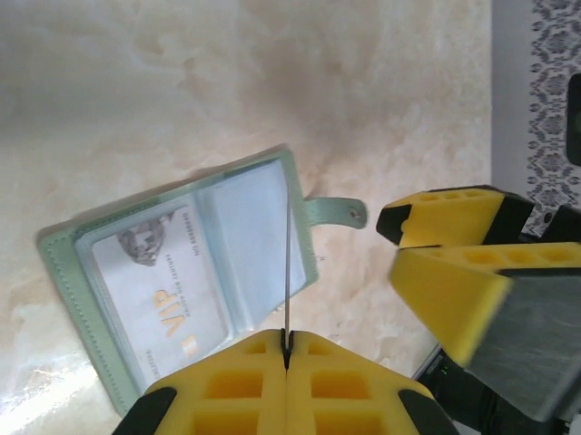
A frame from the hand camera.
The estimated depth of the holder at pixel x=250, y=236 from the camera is 0.224 m.
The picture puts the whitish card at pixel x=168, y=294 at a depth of 0.188 m.
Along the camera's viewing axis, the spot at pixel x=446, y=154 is 0.443 m out.
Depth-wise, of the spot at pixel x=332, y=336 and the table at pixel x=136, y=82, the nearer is the table at pixel x=136, y=82.
